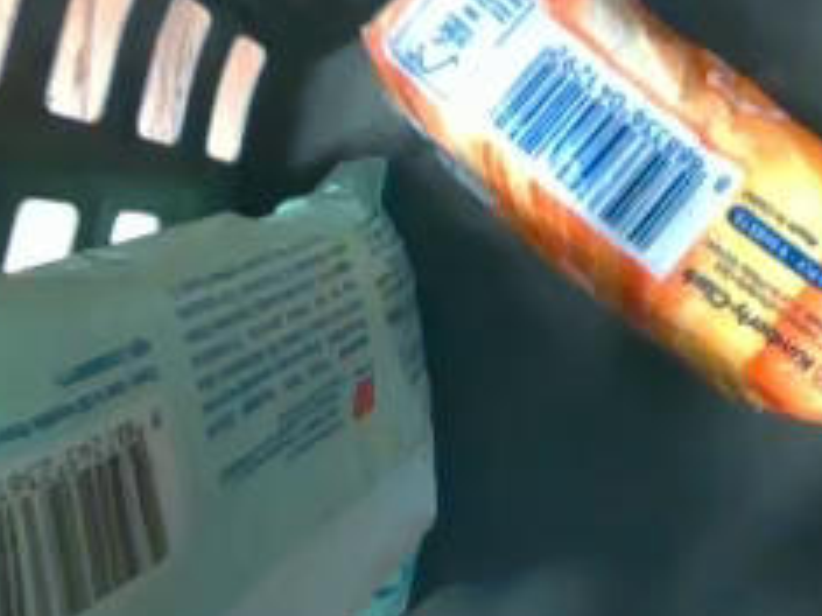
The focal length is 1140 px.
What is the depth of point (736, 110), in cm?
14.1
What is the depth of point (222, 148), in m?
0.19
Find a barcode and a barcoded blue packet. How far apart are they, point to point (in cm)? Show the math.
Barcode: at (54, 537), depth ≈ 10.0 cm
Barcoded blue packet: at (85, 456), depth ≈ 10.5 cm
Difference across the image ≈ 0.6 cm
Depth difference = 10.5 - 10.0 = 0.5 cm
Total distance = √(difference across the image² + depth difference²) = √(0.6² + 0.5²) = 0.8 cm
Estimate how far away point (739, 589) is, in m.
0.18
